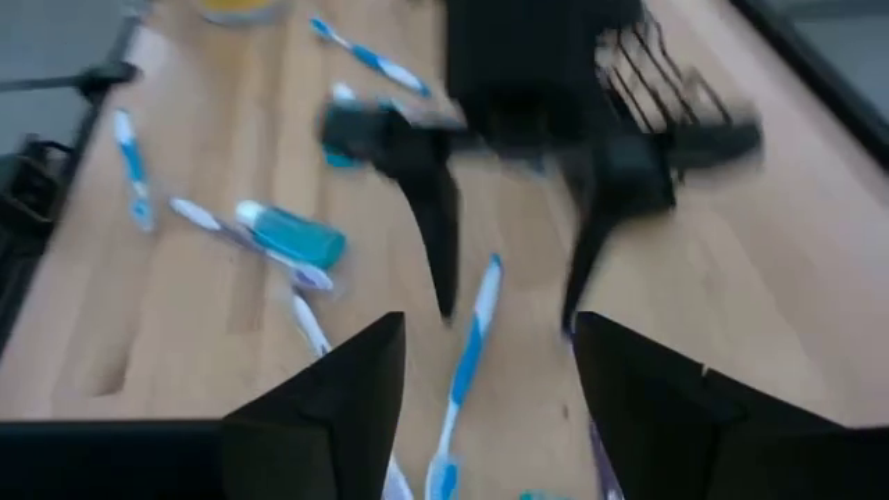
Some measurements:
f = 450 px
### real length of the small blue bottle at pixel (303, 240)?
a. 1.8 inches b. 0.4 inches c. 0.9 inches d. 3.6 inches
d

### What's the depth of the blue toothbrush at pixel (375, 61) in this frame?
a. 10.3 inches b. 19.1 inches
b

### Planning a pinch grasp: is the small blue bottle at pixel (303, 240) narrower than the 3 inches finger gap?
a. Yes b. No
a

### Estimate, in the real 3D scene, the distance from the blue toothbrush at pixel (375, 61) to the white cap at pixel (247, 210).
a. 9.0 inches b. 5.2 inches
a

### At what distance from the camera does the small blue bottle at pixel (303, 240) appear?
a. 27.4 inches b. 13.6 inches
b

